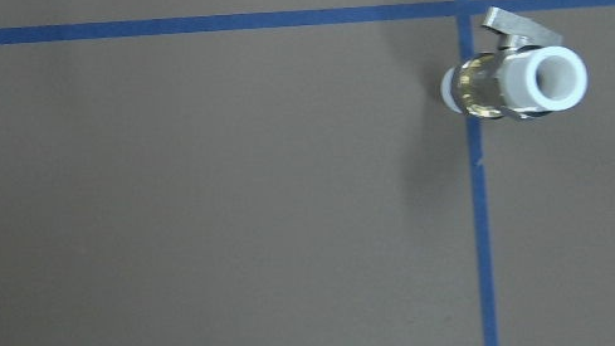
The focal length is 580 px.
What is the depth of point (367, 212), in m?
0.386
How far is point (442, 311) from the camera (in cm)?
38.9
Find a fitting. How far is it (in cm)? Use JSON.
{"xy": [532, 79], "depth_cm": 29.8}
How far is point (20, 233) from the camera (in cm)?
36.7
